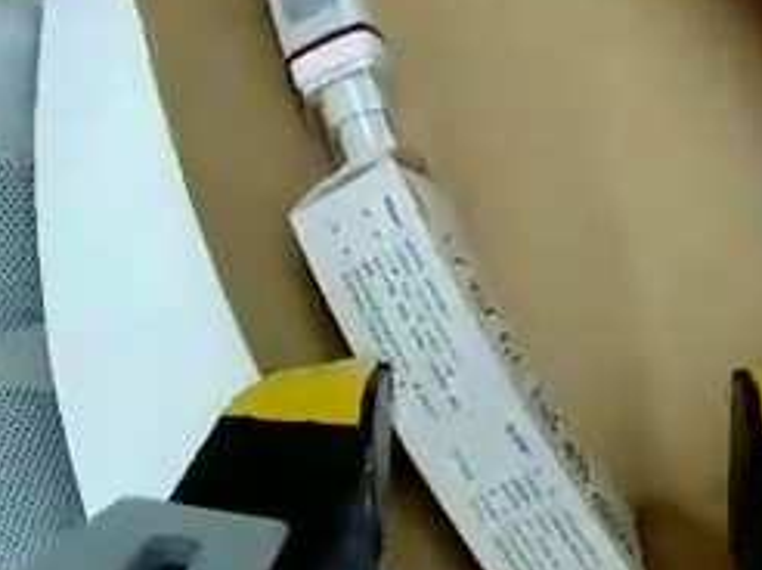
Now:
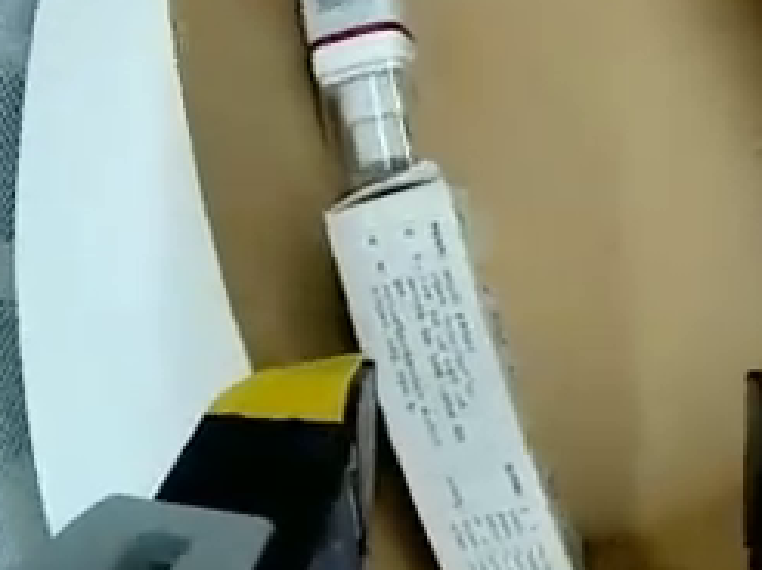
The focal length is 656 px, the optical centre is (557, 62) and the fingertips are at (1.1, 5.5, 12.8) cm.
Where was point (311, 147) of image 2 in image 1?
[302, 153]
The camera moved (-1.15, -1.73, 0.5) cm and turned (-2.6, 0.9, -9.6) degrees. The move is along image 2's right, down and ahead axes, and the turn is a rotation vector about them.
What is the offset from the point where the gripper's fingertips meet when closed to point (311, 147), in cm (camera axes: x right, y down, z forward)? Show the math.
Same point in image 1: (302, 153)
Lens distortion: large, but it has little effect on this depth
Corrected for the turn = (302, 153) rotated by (2.6, -0.9, 9.6) degrees = (282, 79)
Parallax in y = 79 - 147 = -68 px
Pixels from centre = 79 - 62 = 17 px
Depth = (focal length × move down - pixels from centre × move ahead) / parallax = (656 × (-1.73) - 17 × 0.5) / (-68) = (-1134.88 - 8.5) / (-68) = -1143.38 / (-68) = 16.8 cm
Right of the camera ≈ -6.7 cm
Down from the camera ≈ 2.3 cm
From the fingertips = (right, down, depth) - fingertips = (-6.7, 2.3, 16.8) - (1.1, 5.5, 12.8) = (-7.8, -3.2, 4.0) cm
Between the fingers? no
